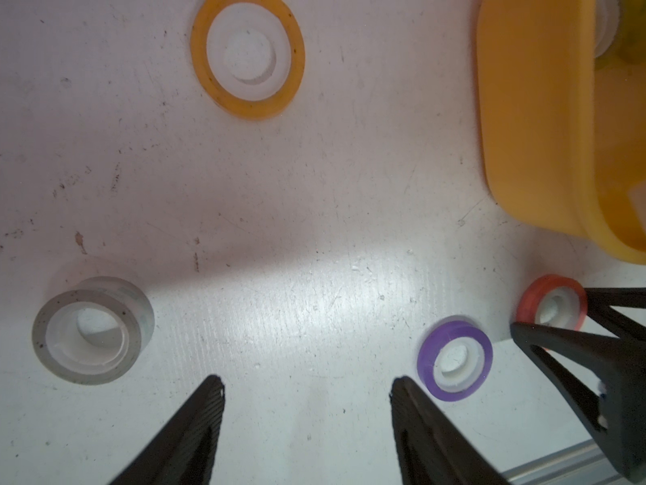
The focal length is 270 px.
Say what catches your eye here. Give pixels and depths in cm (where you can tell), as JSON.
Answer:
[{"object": "orange roll", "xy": [248, 58], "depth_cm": 13.3}, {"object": "transparent tape", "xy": [93, 330]}, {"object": "red tape roll", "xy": [552, 308], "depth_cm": 20.9}]

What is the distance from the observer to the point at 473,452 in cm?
6.6

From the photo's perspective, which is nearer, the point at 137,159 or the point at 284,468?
the point at 137,159

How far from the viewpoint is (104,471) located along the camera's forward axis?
0.153 metres

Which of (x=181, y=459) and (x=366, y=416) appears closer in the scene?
(x=181, y=459)

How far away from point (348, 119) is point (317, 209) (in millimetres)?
49

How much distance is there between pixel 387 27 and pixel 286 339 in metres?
0.174

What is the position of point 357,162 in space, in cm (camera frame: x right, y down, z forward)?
(1.9, -4.3, 15.6)

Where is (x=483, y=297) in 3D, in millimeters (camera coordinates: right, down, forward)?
(110, 35, 196)

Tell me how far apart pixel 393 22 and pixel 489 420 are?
0.869ft

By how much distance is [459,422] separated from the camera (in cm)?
21.2

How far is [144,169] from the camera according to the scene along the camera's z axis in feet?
0.427

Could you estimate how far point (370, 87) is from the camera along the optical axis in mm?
150

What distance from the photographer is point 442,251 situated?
181mm

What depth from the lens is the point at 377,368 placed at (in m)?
0.185

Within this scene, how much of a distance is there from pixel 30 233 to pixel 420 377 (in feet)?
0.783

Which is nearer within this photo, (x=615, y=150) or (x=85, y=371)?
(x=85, y=371)

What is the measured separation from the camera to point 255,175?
5.67 inches
